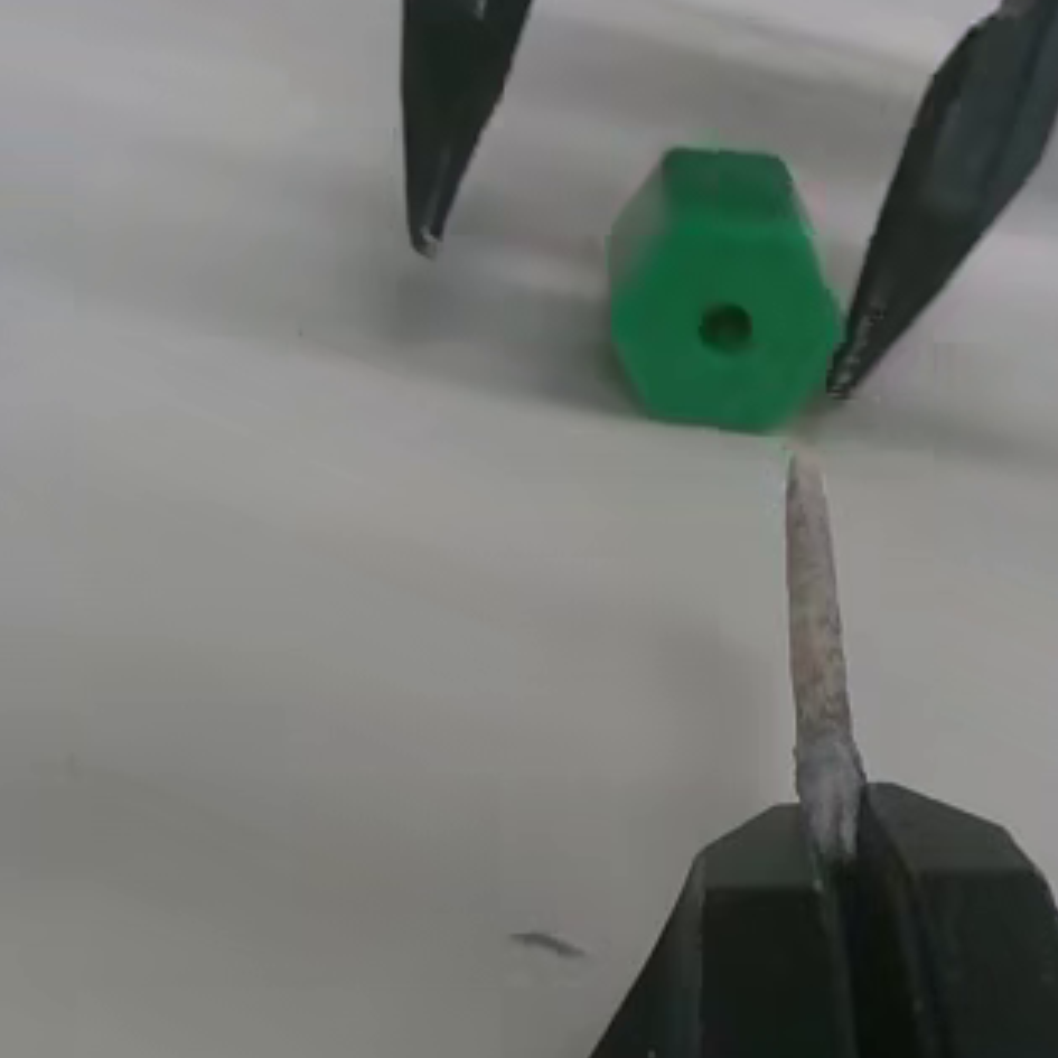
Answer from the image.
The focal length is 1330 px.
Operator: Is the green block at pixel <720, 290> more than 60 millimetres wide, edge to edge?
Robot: Nope
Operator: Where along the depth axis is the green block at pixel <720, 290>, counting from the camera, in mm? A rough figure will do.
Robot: 167 millimetres
